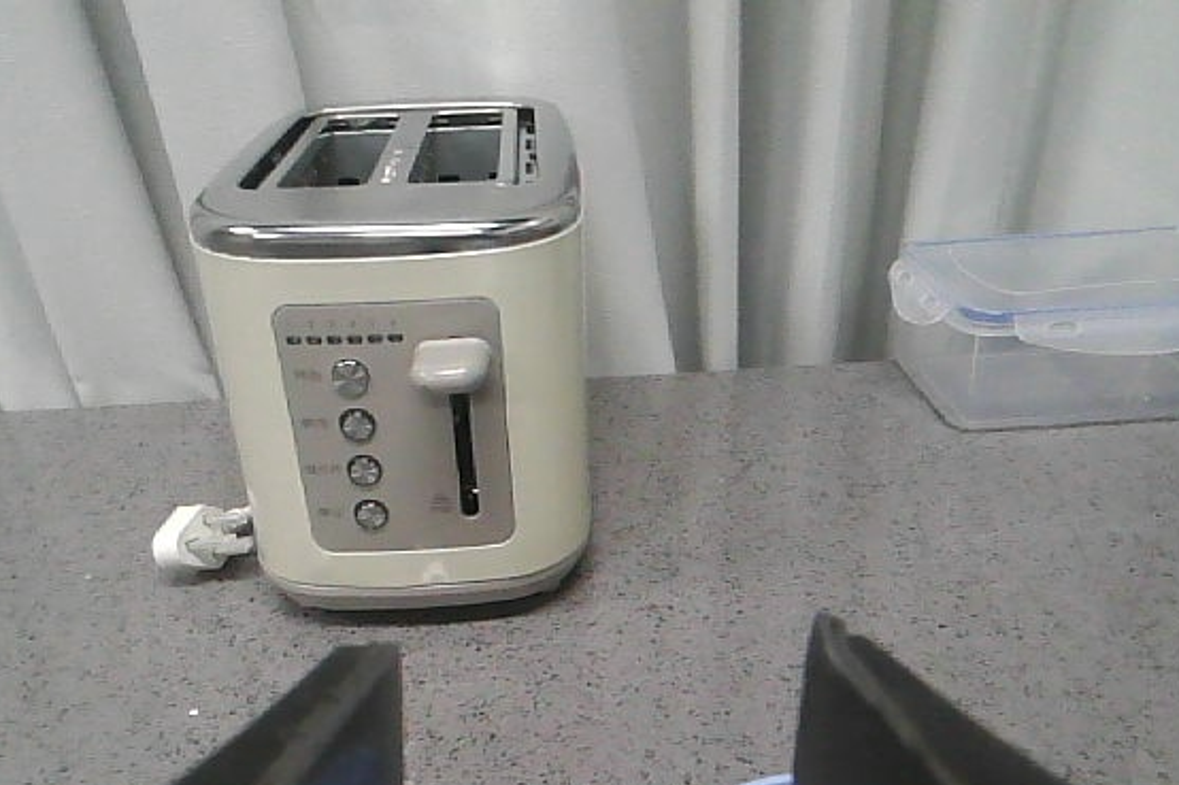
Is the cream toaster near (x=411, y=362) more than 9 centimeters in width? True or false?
true
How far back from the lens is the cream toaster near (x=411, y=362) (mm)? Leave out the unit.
392
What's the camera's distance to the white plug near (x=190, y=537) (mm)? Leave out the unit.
485
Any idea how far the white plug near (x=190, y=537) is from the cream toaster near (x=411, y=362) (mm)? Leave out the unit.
166
